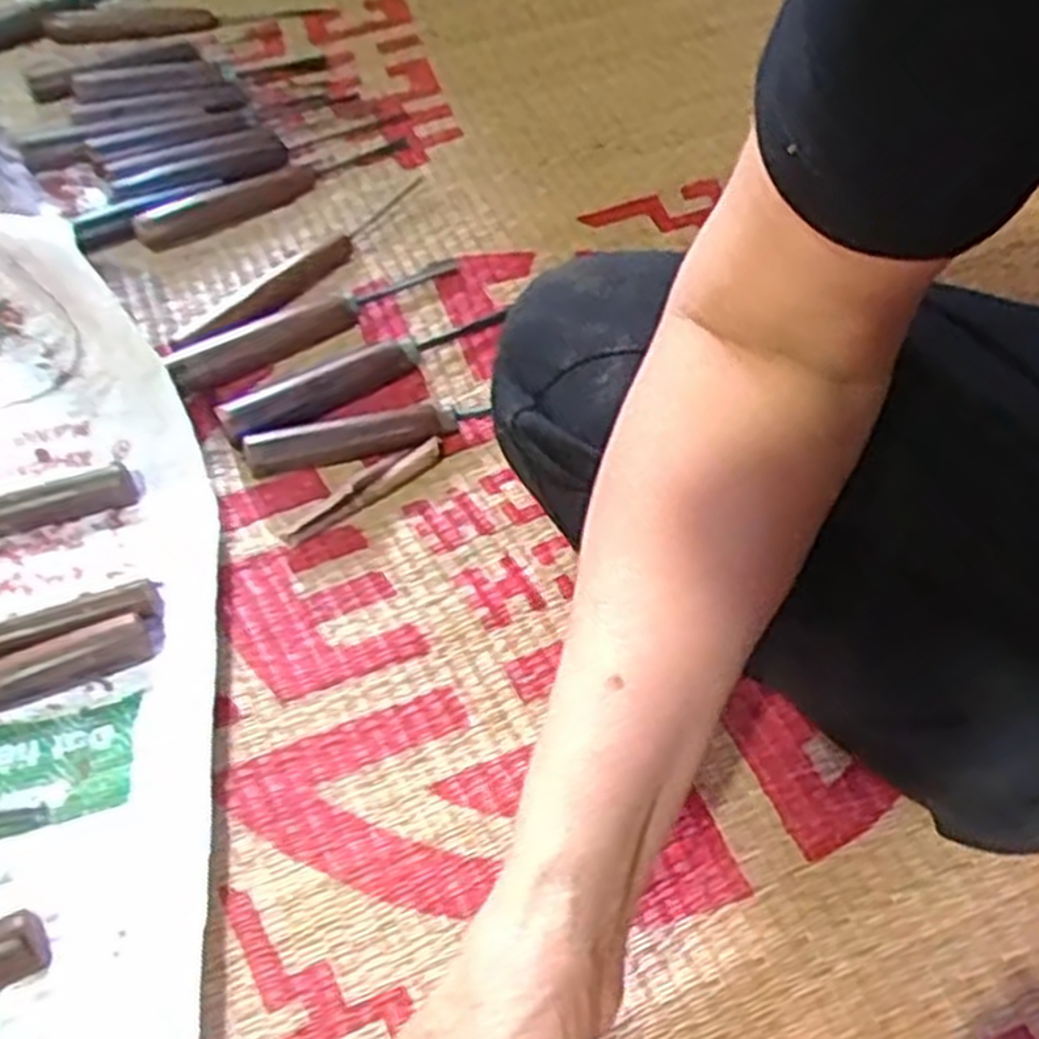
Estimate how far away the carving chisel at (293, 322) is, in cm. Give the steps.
Opposite edges: (170, 376), (457, 267)
Real span ≈ 16.8 cm
Span in the image = √((457 - 170)² + (376 - 267)²) = 307 px
Focal length ≈ 1030 px
Distance = focal length × real span / span in the image = 1030 × 16.8 / 307 = 56.4 cm
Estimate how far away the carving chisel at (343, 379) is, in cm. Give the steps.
Opposite edges: (221, 428), (506, 315)
Real span ≈ 16.2 cm
Span in the image = √((506 - 221)² + (428 - 315)²) = 307 px
Distance = focal length × real span / span in the image = 1030 × 16.2 / 307 = 54.4 cm
